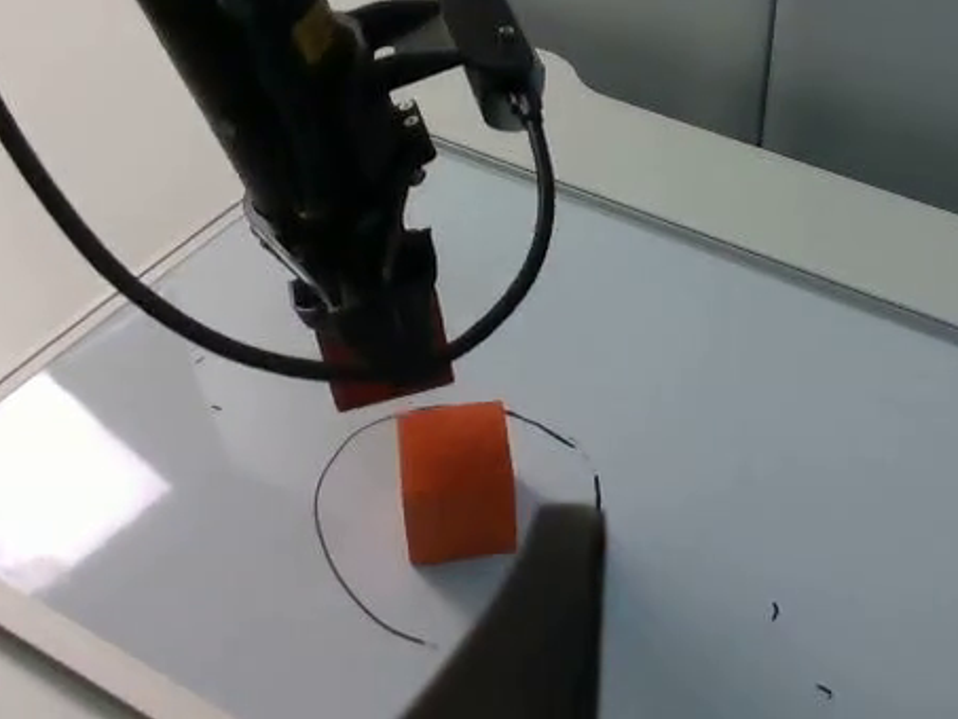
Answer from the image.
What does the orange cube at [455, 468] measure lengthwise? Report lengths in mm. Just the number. 68
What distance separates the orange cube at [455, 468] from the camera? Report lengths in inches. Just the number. 21.9
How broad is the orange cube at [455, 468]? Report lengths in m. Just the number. 0.047
